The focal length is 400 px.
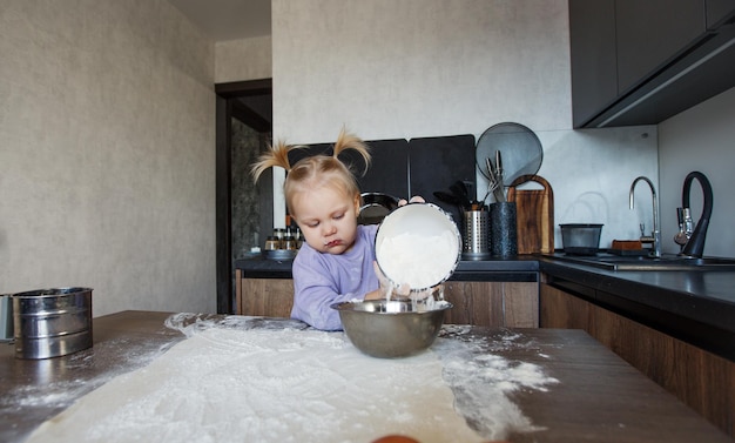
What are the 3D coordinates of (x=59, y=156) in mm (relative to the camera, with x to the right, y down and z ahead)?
(-1432, -300, 1861)

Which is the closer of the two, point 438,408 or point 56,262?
point 438,408

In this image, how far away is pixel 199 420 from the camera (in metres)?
0.43

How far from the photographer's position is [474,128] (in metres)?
1.98

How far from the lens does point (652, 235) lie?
169cm

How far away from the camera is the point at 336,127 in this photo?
2.12m

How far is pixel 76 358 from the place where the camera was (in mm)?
664

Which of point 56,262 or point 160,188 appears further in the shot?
point 160,188

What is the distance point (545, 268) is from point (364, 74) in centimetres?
132

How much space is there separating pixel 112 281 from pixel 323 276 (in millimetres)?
1733

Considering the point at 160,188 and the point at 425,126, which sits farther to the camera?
the point at 160,188

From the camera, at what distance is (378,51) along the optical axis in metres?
2.08

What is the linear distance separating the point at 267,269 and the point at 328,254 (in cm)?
71

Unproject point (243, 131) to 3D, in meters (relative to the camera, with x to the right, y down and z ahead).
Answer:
(-1.53, -1.12, 4.95)

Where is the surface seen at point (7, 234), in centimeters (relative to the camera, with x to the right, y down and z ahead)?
(-144, 5, 160)

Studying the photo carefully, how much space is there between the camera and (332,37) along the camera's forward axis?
7.00 ft

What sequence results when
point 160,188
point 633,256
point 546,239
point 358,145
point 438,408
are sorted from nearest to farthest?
point 438,408
point 358,145
point 633,256
point 546,239
point 160,188

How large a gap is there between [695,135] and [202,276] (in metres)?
3.01

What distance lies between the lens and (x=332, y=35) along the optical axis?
2135mm

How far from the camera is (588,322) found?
1144 mm

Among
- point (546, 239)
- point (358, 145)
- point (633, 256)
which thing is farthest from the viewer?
point (546, 239)

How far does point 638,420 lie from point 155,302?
8.76 feet

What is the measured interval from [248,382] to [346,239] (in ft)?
1.80
